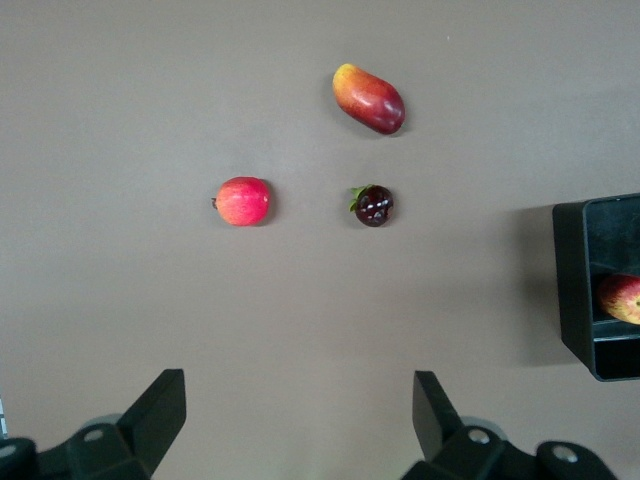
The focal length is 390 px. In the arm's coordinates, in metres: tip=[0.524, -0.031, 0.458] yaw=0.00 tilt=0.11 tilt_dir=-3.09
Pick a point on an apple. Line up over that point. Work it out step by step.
Apple: pixel (241, 202)
Going straight down, the gripper lands at: (349, 255)
Gap right in the image ~ -0.152 m
Gap up in the image ~ 0.088 m
Image right, in the arm's axes = (cos(yaw), sin(yaw)) = (cos(0.00), sin(0.00)) = (1.000, 0.000)
Image up, in the arm's axes = (-sin(yaw), cos(yaw)) = (0.000, 1.000)
Move = gap right * image right + gap up * image up = -0.152 * (1.000, 0.000) + 0.088 * (0.000, 1.000) = (-0.152, 0.088) m
Goal = tip + move = (0.524, -0.031) + (-0.152, 0.088) = (0.372, 0.057) m
Length of the move = sqrt((-0.152)**2 + 0.088**2) = 0.176 m
Lined up already (within 0.02 m)? 0.176 >= 0.02, so no
